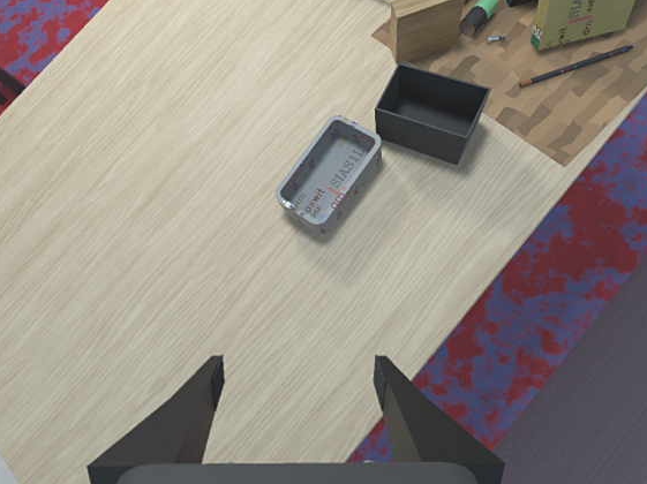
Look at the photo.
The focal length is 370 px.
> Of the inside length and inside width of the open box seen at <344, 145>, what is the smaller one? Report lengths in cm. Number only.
6.8
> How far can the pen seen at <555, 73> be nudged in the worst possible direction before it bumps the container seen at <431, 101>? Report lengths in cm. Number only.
6.9
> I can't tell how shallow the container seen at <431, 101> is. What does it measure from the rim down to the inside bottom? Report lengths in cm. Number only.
6.3
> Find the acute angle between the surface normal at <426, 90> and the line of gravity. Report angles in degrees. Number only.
90
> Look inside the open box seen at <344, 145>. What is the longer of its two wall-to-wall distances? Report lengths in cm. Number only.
12.9
